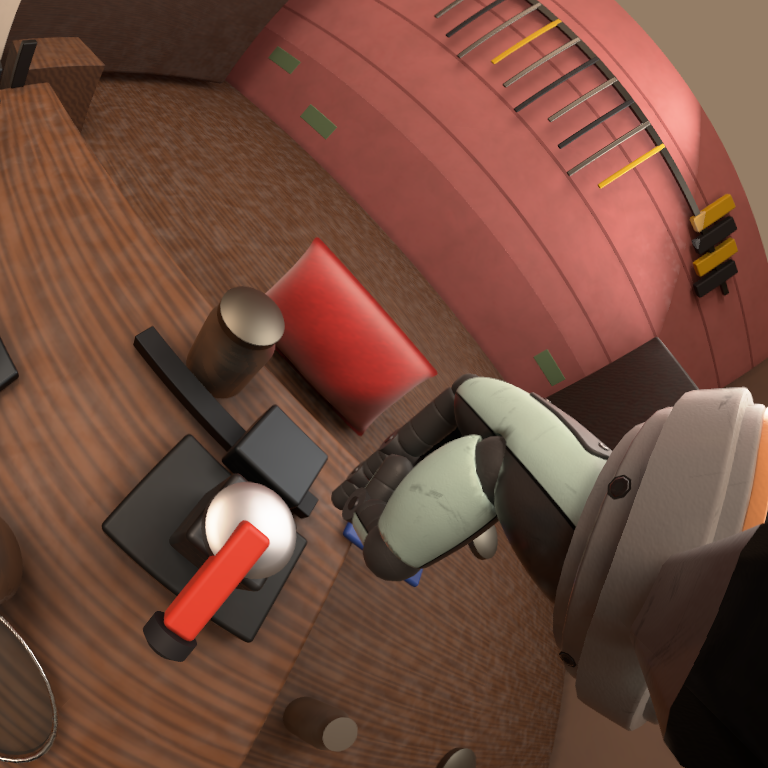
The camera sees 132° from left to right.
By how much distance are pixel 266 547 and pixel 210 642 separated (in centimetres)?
18.6

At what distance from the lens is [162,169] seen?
72.6 centimetres

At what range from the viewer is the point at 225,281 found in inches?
29.71

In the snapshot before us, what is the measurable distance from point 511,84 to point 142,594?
6.642 feet

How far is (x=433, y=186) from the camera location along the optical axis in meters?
1.48

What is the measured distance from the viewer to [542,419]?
0.240 ft

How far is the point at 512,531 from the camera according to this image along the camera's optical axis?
6.0cm

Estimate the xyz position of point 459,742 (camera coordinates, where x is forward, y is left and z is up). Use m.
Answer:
(0.514, -0.208, -0.989)

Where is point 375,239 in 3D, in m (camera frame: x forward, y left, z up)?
(1.548, 0.042, 0.717)

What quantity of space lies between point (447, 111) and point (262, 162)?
92.5 centimetres

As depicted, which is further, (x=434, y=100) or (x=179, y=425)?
(x=434, y=100)

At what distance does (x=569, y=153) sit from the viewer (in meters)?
1.16

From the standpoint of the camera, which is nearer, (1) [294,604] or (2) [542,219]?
(1) [294,604]

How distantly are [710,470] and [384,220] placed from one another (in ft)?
6.11

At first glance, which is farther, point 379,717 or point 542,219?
point 542,219

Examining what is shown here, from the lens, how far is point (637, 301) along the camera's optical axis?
1410 millimetres

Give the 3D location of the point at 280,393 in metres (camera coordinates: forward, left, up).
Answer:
(0.462, 0.148, -0.014)

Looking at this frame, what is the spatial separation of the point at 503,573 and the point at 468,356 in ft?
3.46

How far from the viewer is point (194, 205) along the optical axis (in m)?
0.78

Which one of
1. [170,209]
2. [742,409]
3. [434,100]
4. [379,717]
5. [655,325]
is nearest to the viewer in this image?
[742,409]

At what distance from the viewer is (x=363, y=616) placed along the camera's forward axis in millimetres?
594

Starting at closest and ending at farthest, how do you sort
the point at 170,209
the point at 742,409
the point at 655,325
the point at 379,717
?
the point at 742,409 → the point at 379,717 → the point at 170,209 → the point at 655,325

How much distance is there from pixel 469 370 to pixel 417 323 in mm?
381
